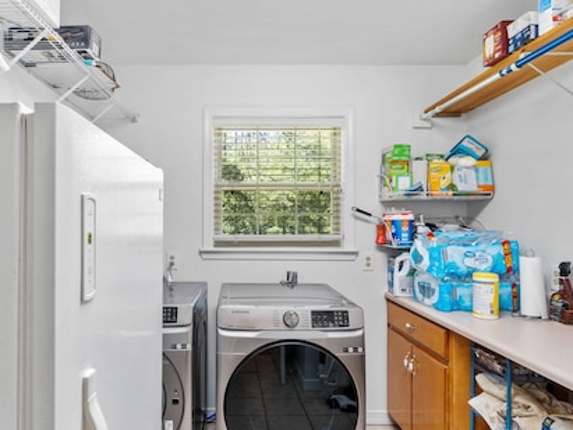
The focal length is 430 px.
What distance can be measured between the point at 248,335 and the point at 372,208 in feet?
4.89

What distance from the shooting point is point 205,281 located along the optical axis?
293 centimetres

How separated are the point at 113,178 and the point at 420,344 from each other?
2.06 metres

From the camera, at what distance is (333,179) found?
3.11m

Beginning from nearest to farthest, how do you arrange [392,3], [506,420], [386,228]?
[506,420] < [392,3] < [386,228]

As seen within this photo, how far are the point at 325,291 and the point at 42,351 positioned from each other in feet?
6.92

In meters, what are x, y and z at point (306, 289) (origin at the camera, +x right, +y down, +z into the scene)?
(0.11, 0.46, 2.62)

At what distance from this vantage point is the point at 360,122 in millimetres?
3080

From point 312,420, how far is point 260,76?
2198 mm

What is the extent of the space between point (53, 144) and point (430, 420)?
7.61 ft

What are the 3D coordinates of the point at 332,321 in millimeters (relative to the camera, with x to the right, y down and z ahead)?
(207, 498, 2009)

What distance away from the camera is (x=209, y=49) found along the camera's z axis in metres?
2.72

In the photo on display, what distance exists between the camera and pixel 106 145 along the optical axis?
806 mm

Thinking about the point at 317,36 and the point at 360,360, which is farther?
the point at 317,36

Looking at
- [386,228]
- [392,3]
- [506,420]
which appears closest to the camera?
[506,420]

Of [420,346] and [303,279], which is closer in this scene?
[420,346]

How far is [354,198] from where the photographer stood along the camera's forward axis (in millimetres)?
3053

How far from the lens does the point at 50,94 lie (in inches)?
91.2

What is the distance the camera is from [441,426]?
215 centimetres

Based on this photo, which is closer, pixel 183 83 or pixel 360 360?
pixel 360 360

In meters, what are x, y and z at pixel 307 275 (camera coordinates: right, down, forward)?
(0.14, 0.43, 3.00)

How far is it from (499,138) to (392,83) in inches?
30.9

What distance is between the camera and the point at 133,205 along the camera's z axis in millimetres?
1004
